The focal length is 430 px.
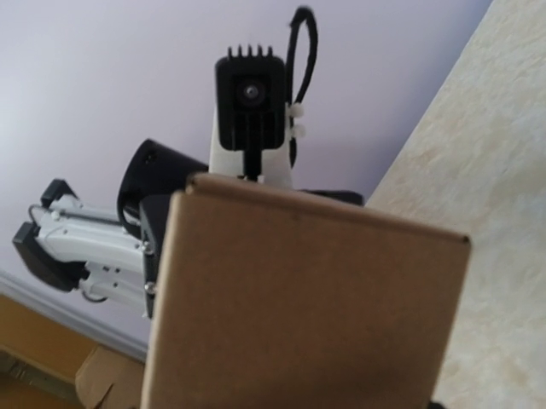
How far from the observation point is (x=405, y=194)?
2.018 ft

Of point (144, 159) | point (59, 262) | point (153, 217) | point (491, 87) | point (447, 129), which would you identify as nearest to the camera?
point (153, 217)

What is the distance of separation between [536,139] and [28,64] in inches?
29.72

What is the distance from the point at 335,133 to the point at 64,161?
477 mm

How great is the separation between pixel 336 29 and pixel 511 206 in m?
0.421

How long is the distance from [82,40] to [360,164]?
1.699ft

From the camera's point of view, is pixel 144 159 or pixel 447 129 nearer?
pixel 144 159

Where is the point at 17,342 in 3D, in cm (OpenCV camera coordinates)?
(-95.2, 52.4, 147.1)

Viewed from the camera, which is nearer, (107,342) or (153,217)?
(153,217)

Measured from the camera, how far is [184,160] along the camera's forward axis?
31.6cm

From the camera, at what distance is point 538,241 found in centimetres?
34.8

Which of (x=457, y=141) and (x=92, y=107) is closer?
(x=457, y=141)

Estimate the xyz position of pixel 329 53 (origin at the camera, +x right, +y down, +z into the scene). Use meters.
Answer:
(0.100, -0.249, 0.690)

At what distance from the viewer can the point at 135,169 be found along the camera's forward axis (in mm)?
301

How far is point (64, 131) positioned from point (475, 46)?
0.695 meters

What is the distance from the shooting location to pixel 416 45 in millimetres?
692

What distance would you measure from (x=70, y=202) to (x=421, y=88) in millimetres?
582

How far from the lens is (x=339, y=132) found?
73.3cm

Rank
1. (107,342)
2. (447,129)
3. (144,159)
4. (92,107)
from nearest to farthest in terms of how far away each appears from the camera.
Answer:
(144,159) → (447,129) → (92,107) → (107,342)

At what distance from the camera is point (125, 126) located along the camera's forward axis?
711 millimetres

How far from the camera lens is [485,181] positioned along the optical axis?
1.506ft

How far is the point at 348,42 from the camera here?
686 millimetres

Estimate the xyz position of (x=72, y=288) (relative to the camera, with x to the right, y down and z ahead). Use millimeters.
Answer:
(-238, 101, 495)
